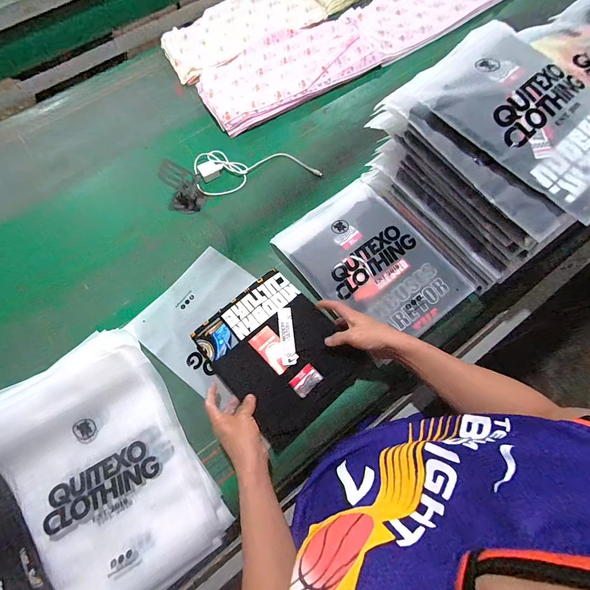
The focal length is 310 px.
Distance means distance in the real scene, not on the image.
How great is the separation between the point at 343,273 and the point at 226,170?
41.3cm

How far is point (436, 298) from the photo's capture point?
58.3cm

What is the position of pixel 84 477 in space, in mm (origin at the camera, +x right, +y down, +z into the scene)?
(-359, 311, 526)

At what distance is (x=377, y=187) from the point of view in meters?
0.713

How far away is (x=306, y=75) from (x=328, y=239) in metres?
0.528

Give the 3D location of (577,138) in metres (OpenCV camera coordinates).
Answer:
(0.395, -0.219, 0.432)

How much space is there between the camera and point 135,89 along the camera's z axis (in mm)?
947

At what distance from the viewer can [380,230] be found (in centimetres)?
62.8

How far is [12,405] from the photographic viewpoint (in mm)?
520

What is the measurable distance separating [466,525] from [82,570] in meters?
0.577

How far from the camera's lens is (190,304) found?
0.657m

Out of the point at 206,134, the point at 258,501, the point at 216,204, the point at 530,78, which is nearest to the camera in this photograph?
the point at 258,501

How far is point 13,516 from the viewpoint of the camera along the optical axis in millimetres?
495

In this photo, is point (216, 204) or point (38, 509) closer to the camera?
point (38, 509)

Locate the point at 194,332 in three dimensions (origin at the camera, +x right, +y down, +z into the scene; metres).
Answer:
(-0.202, 0.076, 0.618)

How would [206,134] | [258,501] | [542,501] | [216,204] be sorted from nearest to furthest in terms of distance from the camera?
[542,501]
[258,501]
[216,204]
[206,134]

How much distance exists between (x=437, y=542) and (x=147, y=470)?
473 millimetres

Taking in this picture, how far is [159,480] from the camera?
51.8 cm

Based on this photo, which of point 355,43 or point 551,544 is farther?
point 355,43

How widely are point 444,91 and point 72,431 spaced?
827mm

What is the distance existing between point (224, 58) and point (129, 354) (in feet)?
2.915

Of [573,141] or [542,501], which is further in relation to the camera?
[573,141]

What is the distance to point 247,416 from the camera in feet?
1.620
